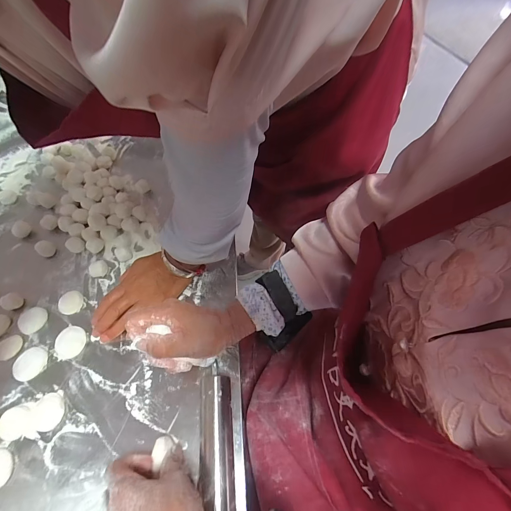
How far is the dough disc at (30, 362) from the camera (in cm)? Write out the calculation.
Edges: (13, 376), (47, 350)
Actual size ≈ 5.8 cm
Apparent size = √((47 - 13)² + (376 - 350)²) = 43 px
Focal length ≈ 290 px
Distance from the camera = focal length · actual size / apparent size = 290 · 5.8 / 43 = 39.1 cm
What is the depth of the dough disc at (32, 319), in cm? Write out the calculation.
Edges: (17, 321), (47, 321)
Actual size ≈ 4.4 cm
Apparent size = 47 - 17 = 30 px
Distance from the camera = focal length · actual size / apparent size = 290 · 4.4 / 30 = 42.5 cm
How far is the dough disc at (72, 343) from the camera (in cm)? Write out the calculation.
Edges: (70, 325), (70, 359)
Actual size ≈ 4.7 cm
Apparent size = 359 - 325 = 34 px
Distance from the camera = focal length · actual size / apparent size = 290 · 4.7 / 34 = 40.1 cm
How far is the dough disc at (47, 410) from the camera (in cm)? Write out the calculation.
Edges: (48, 393), (48, 431)
Actual size ≈ 4.8 cm
Apparent size = 431 - 393 = 38 px
Distance from the camera = focal length · actual size / apparent size = 290 · 4.8 / 38 = 36.6 cm
